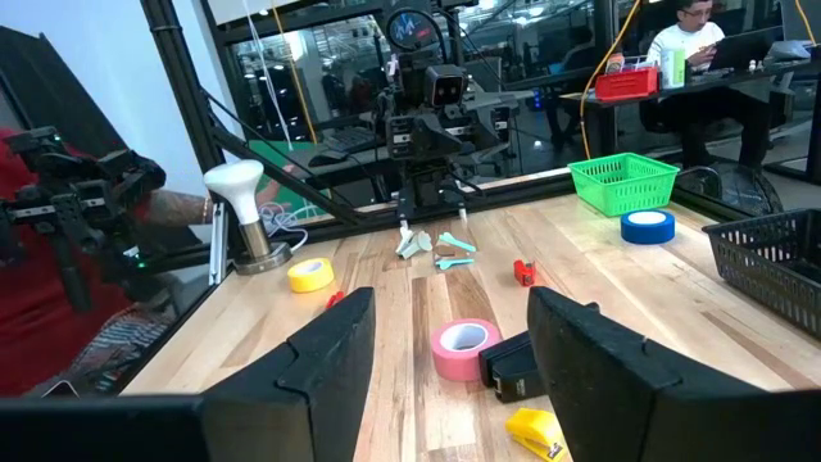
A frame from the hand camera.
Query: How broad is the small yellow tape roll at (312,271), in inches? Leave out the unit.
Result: 2.4
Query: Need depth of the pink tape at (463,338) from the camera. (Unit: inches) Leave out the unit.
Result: 14.6
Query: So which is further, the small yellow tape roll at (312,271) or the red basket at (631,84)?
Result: red basket
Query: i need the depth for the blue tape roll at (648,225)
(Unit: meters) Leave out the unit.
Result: 0.516
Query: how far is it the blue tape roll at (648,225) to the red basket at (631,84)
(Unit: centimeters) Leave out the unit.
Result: 207.3
